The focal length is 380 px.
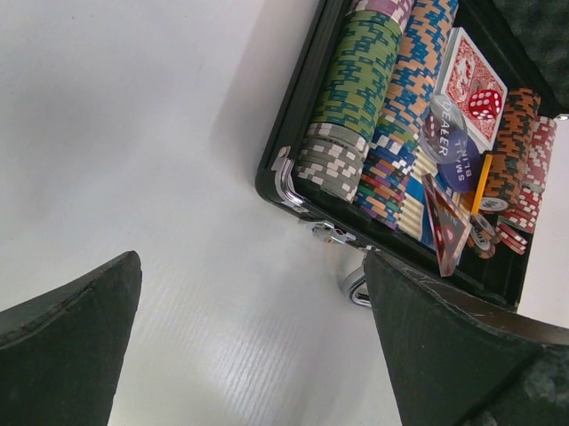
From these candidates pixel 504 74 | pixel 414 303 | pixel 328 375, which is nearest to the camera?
pixel 414 303

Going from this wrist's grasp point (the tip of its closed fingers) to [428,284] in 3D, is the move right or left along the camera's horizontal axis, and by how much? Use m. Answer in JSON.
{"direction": "right", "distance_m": 0.052}

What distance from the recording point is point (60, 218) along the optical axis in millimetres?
163

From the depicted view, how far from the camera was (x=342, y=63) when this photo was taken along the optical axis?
0.219 m

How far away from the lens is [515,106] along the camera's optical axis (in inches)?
13.63

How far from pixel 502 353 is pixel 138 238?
0.160 metres

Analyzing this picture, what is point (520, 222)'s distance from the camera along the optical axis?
35.6 centimetres

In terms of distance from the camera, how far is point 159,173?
0.190m

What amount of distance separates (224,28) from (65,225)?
134mm

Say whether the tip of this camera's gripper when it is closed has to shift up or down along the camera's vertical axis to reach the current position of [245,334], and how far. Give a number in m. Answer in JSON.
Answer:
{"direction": "down", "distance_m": 0.054}

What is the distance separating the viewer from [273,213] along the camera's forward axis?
0.766ft

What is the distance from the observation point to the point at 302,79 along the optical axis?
221mm

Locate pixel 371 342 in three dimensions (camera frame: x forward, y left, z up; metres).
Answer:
(0.294, -0.065, -0.098)

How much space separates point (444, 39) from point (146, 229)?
228mm

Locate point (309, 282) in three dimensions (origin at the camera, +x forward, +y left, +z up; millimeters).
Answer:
(254, -16, -46)

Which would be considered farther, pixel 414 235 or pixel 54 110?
pixel 414 235

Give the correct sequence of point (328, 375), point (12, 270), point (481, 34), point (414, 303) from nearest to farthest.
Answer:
point (414, 303) → point (12, 270) → point (328, 375) → point (481, 34)

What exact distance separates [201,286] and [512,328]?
0.522ft

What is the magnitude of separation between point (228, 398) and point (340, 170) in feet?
0.475

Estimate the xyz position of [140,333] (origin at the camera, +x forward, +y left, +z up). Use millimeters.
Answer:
(186, 73, -60)

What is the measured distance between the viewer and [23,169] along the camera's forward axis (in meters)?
0.153

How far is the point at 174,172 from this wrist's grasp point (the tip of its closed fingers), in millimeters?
75

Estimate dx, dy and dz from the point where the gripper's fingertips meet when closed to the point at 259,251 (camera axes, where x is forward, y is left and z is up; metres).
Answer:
(0.080, 0.003, -0.005)

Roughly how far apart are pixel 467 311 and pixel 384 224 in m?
0.150

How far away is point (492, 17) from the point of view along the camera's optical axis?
12.20 inches

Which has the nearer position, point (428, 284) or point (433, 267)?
point (428, 284)

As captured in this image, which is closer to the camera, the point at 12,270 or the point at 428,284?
the point at 428,284
